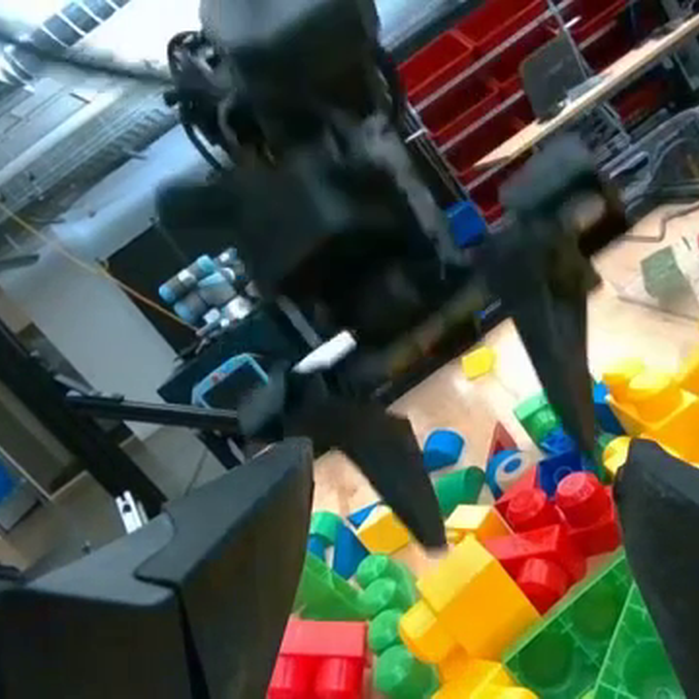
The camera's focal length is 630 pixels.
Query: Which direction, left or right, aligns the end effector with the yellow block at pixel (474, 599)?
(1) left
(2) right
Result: (2)
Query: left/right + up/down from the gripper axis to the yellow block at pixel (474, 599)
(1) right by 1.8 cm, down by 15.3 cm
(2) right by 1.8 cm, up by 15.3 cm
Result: (1)
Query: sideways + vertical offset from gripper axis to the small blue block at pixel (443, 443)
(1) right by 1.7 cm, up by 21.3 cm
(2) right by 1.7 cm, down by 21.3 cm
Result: (2)
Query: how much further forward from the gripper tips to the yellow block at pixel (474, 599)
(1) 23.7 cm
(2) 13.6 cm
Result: (2)
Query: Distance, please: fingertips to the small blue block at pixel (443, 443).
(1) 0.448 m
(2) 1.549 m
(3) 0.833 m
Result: (1)
